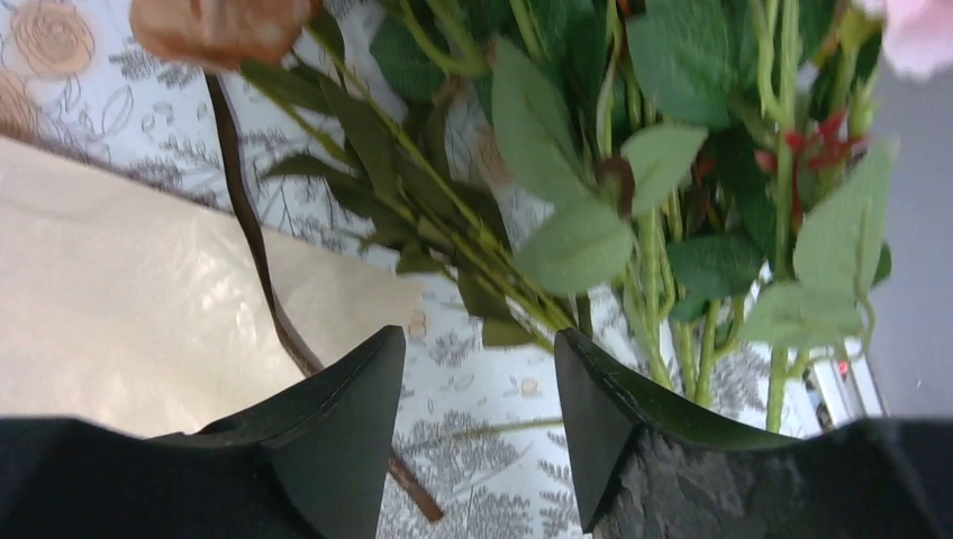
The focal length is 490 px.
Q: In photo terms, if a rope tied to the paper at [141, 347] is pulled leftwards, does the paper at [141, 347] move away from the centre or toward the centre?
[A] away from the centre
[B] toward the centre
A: [A]
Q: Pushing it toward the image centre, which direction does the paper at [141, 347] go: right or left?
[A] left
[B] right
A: [B]
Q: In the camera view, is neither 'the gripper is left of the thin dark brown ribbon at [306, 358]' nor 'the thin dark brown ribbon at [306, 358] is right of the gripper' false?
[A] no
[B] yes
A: [A]
